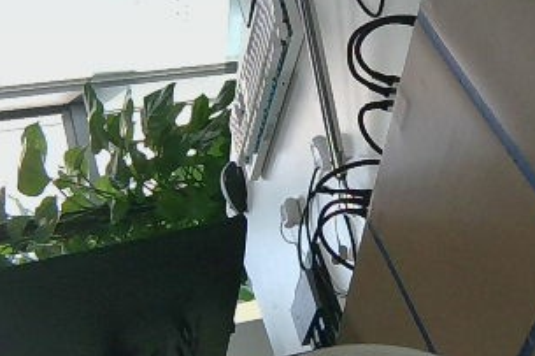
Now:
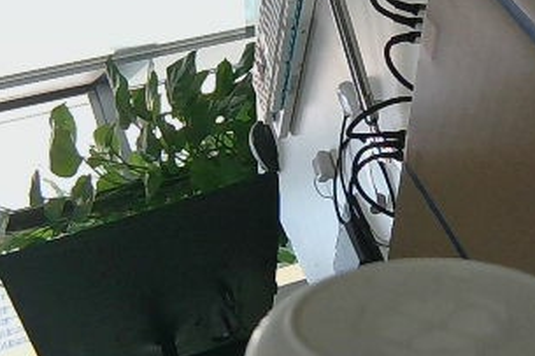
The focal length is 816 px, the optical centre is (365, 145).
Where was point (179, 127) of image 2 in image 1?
[151, 156]
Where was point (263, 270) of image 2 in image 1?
[223, 310]
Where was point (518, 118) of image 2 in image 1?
[473, 194]
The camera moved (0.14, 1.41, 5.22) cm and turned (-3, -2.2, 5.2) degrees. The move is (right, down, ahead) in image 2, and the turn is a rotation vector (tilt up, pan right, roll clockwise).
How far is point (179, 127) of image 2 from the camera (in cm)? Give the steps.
Same point in image 1: (151, 156)
Lens distortion: small
Without the rotation = (151, 156) rotated by (3, 2.2, -5.2) degrees = (184, 131)
Disparity in x = 184 - 179 = 5 px, too small to triangulate
Depth ≈ 302.8 cm
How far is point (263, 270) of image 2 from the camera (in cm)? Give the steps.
Same point in image 1: (223, 310)
Lens distortion: small
Without the rotation = (223, 310) rotated by (3, 2.2, -5.2) degrees = (270, 276)
Disparity in x = 270 - 263 = 7 px, too small to triangulate
Depth ≈ 107.0 cm
